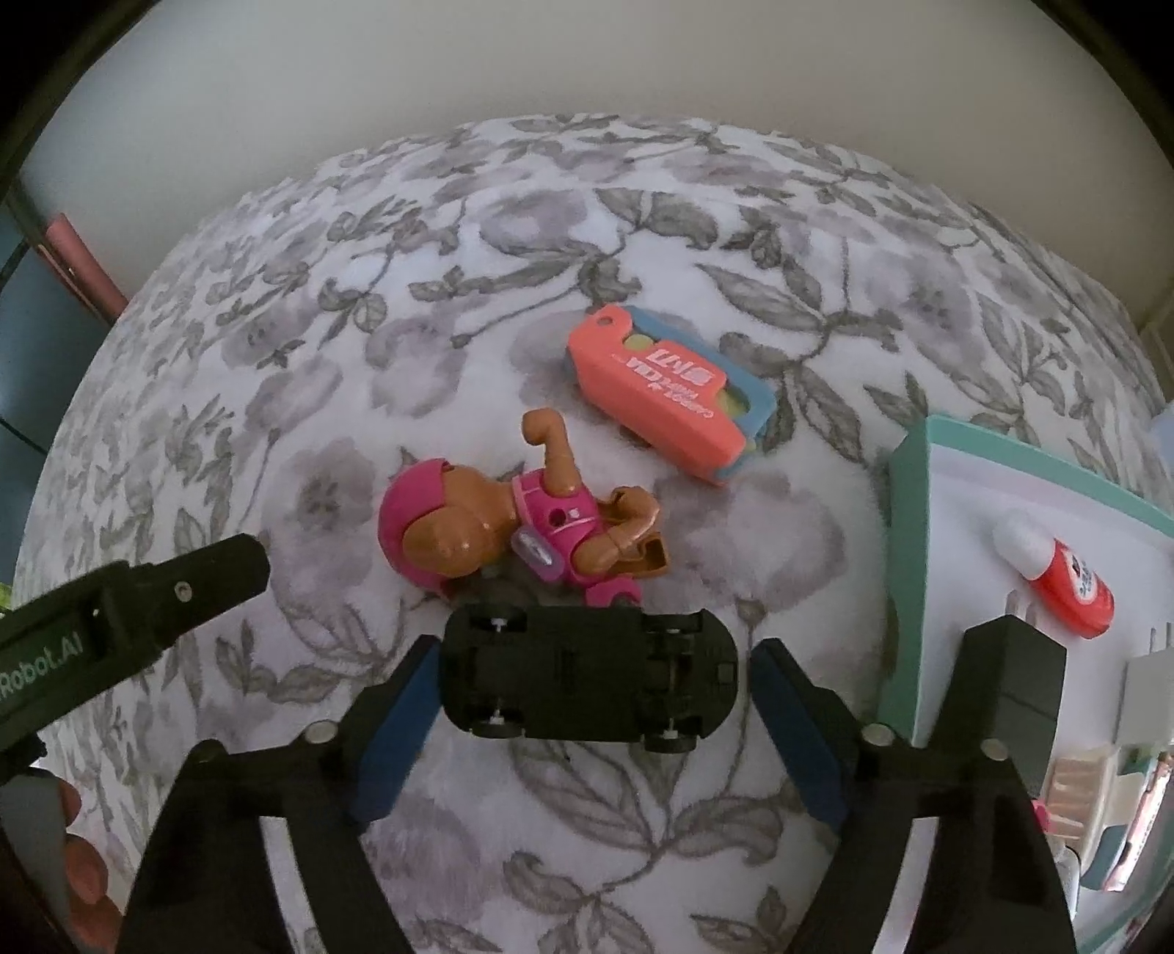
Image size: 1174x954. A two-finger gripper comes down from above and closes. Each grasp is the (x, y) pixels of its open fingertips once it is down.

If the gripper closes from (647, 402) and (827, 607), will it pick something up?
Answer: No

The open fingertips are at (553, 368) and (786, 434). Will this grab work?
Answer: Yes

